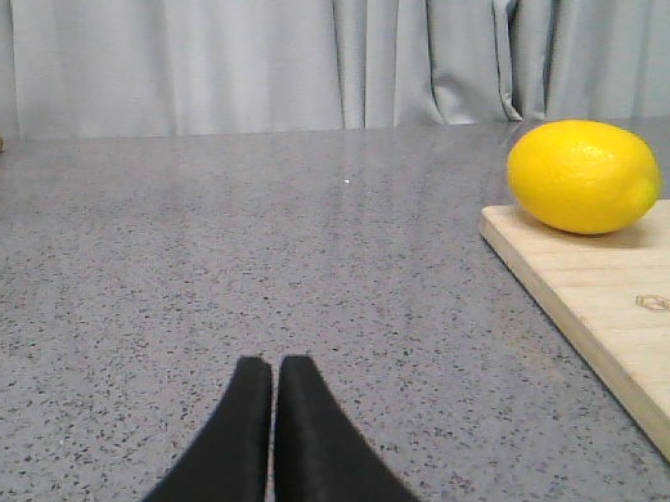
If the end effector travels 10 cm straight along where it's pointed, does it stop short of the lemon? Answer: Yes
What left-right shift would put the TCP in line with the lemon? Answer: 17.0 cm to the right
